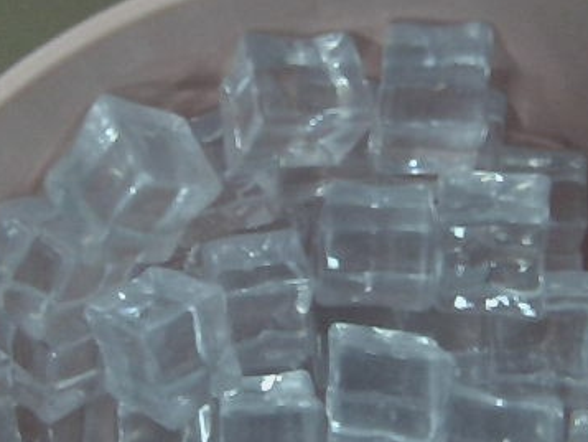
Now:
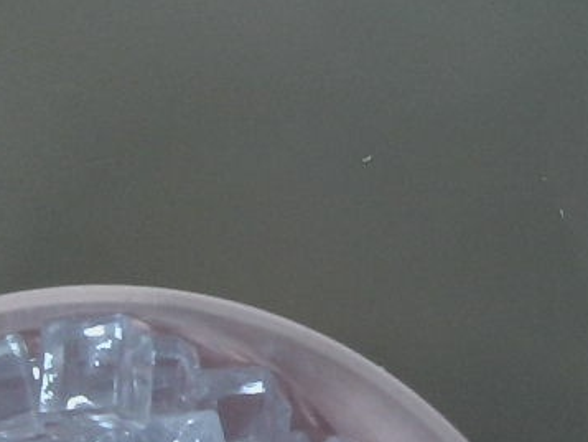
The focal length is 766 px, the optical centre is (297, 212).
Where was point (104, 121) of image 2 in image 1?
out of view
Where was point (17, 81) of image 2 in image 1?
out of view
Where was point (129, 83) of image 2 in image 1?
out of view
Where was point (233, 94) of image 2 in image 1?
out of view
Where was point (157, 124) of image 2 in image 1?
out of view
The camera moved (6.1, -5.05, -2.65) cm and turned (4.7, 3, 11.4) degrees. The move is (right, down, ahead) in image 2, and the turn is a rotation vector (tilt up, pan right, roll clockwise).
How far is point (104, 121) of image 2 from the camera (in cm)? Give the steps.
Match in image 1: out of view, so can't triangulate
Depth by eye ≈ 25.6 cm
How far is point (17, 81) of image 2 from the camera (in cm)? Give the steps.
Match in image 1: out of view, so can't triangulate
Depth by eye ≈ 25.5 cm
